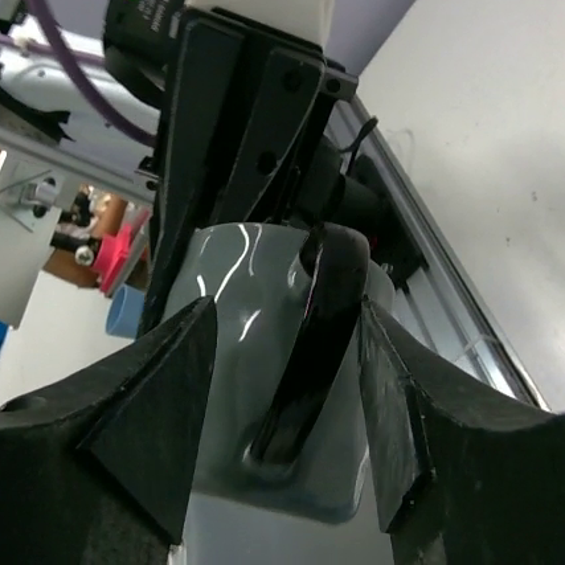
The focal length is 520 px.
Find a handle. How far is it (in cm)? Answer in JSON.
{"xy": [335, 250], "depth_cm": 14.5}
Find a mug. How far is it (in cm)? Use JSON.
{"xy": [258, 277], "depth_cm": 17.0}
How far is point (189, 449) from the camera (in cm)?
11.8
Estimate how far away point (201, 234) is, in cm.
19.2
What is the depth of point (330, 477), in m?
0.16
